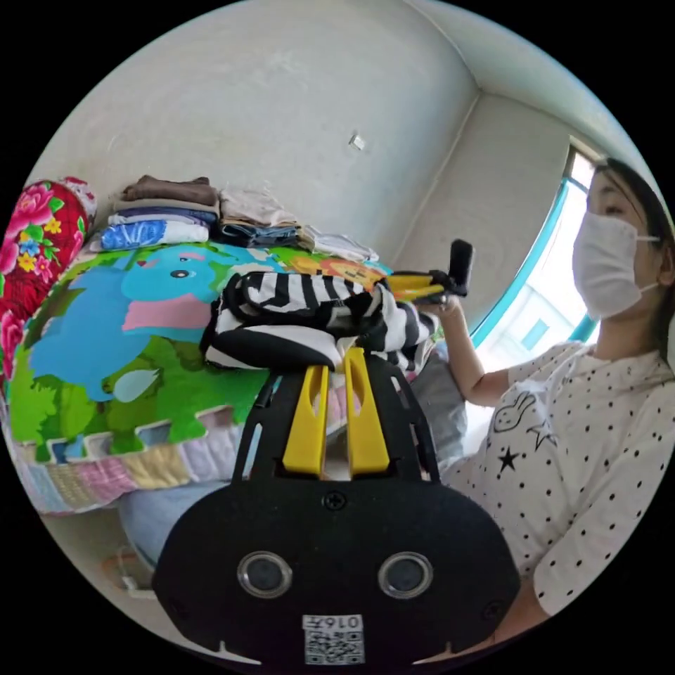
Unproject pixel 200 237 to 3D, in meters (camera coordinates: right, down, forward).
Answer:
(-0.480, -0.358, 0.517)

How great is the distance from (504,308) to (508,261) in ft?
1.335

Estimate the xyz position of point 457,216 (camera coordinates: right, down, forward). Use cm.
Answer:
(105.0, -113.2, 139.1)

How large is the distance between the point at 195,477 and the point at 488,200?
2245mm

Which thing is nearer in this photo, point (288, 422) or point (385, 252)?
point (288, 422)

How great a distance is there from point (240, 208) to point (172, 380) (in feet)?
2.315

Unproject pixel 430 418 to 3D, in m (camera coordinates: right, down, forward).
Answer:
(0.242, 0.204, 0.481)

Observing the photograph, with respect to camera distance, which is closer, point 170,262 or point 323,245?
point 170,262

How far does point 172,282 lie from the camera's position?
33.0 centimetres

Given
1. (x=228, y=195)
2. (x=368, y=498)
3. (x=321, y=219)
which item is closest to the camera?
(x=368, y=498)

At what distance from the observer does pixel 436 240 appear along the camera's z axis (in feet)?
5.188

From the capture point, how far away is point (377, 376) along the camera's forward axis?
0.095 m

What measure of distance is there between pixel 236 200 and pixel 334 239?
52.0 centimetres

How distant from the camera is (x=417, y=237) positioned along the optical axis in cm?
170.2

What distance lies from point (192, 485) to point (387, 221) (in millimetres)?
1892

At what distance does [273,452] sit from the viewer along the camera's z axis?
62mm

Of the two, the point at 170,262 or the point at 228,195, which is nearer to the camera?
the point at 170,262

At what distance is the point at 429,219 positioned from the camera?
1.567 metres

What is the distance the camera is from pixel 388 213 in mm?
1427

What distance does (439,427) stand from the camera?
0.461m

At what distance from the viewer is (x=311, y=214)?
108.0 centimetres

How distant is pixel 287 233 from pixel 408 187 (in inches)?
51.08

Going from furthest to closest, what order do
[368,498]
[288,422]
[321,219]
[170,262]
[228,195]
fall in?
[321,219]
[228,195]
[170,262]
[288,422]
[368,498]
